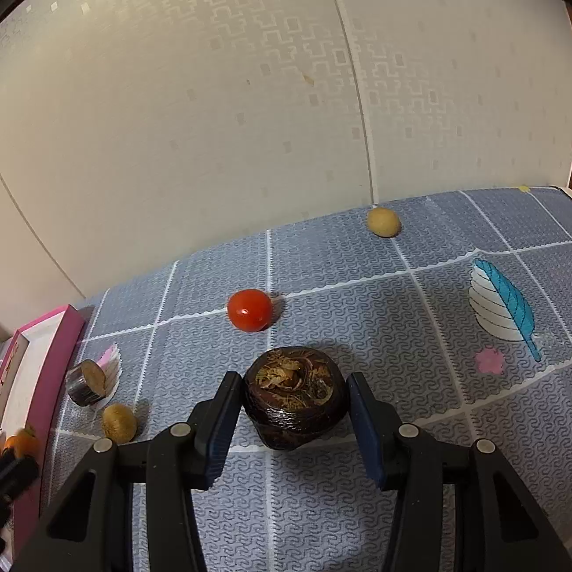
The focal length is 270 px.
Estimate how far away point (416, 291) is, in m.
0.167
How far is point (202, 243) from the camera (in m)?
0.265
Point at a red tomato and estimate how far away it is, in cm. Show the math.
Location: (250, 309)
Opposite edges: (227, 313), (276, 307)
Span in the image = sqrt((276 - 227)^2 + (313 - 307)^2) = 49 px
True span ≈ 3.2 cm
Distance = focal length * true span / span in the image = 270 * 3.2 / 49 = 17.6 cm
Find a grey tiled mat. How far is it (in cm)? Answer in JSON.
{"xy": [383, 317], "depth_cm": 16.1}
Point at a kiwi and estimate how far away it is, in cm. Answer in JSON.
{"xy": [119, 423], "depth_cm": 13.1}
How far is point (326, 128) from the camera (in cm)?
19.5
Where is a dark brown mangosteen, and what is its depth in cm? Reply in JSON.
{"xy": [295, 398], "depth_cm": 10.3}
